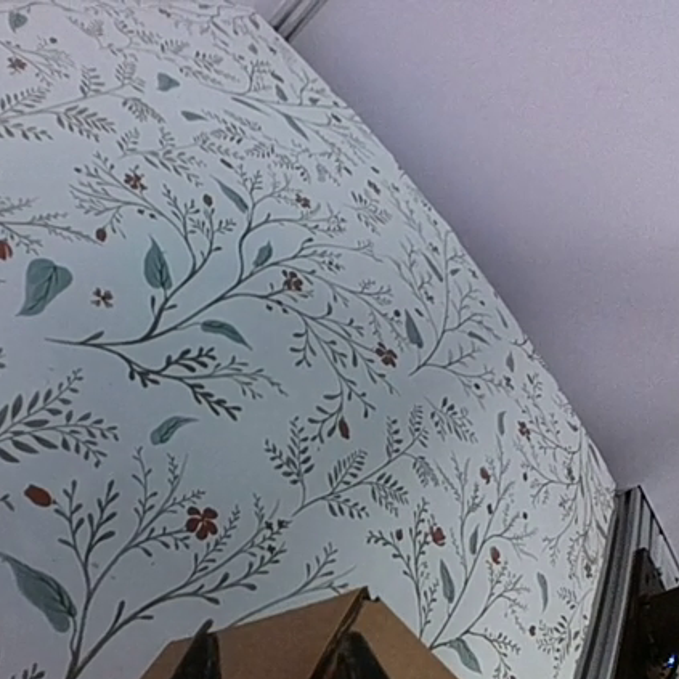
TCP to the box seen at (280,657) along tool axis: 8mm.
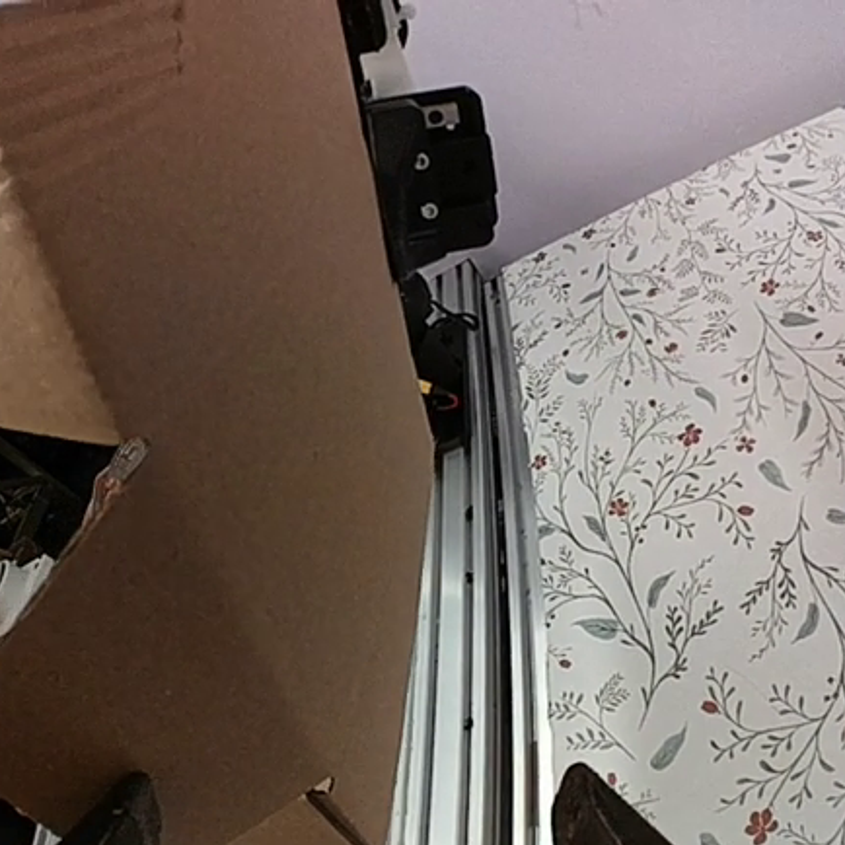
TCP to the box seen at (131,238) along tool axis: 15mm.
